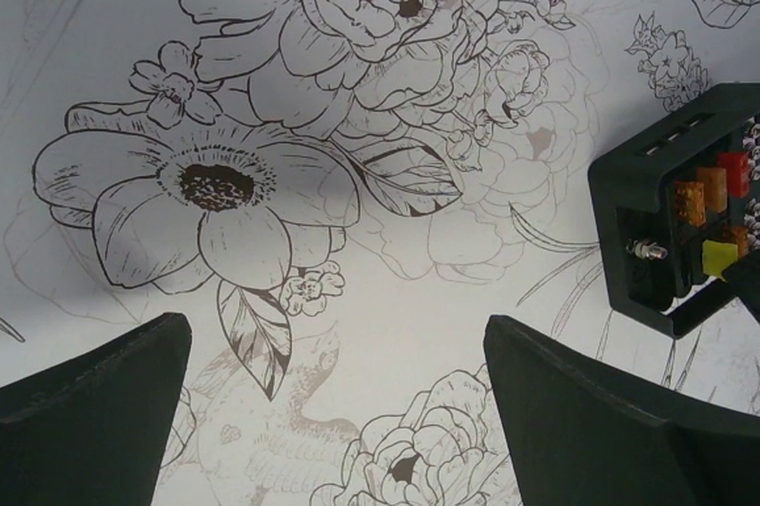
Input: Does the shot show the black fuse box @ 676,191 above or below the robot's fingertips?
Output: above
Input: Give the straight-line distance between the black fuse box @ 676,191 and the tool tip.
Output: approx 16.1 centimeters
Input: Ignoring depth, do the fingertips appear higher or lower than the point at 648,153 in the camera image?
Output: lower
